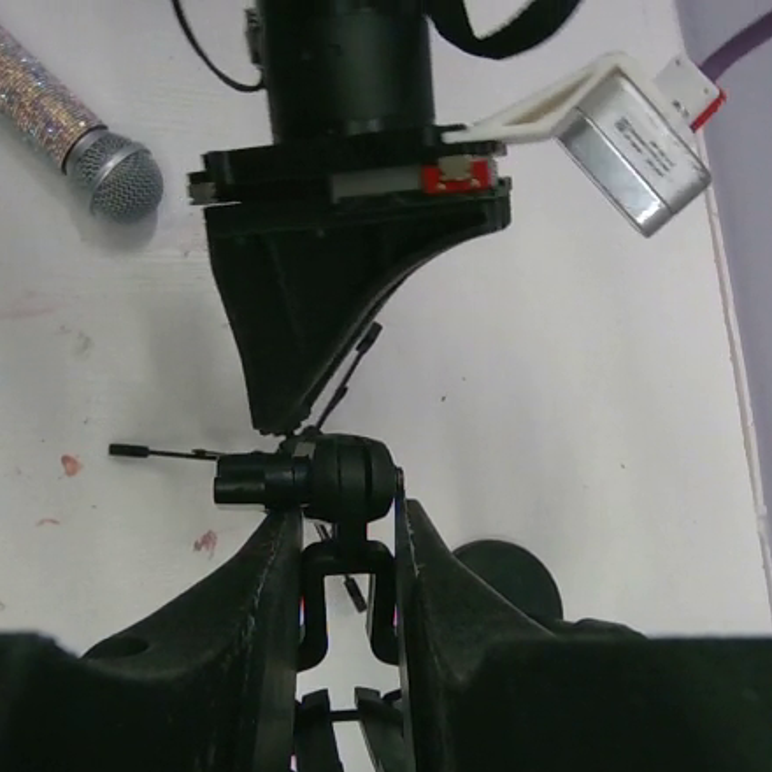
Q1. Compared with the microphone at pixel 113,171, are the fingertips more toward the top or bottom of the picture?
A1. bottom

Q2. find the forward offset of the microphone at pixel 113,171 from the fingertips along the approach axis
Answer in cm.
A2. ~28.1 centimetres

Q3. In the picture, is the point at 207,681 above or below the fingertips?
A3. below

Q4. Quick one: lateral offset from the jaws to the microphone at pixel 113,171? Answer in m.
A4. left: 0.144 metres

